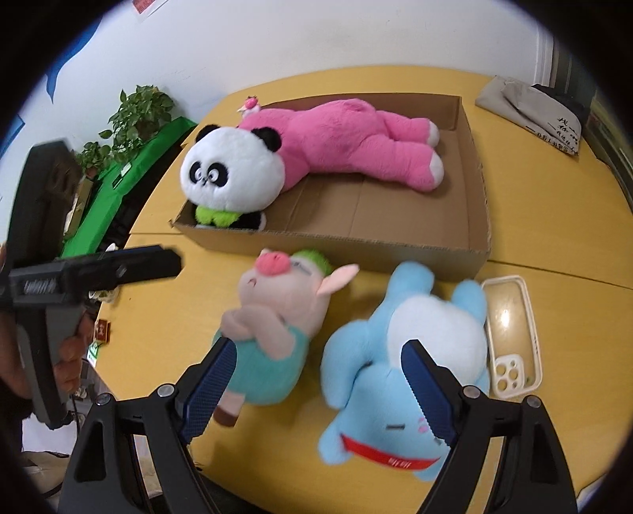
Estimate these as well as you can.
Along the viewing direction, how far away is pixel 281,132? A rough figure will do.
354 mm.
pixel 327,211 further than 170 mm from cam
True or false?
True.
Which of pixel 351,195 and pixel 473,188 is at the greater distance from the camera?
Pixel 351,195.
How far is pixel 351,195 away from pixel 129,392? A rough figure will do.
593 mm.
Are the camera and pixel 383,134 separated by more than 560 mm? True or false?
False.
Can you measure pixel 327,211 to pixel 281,132? A rough figure will do.
159 mm.
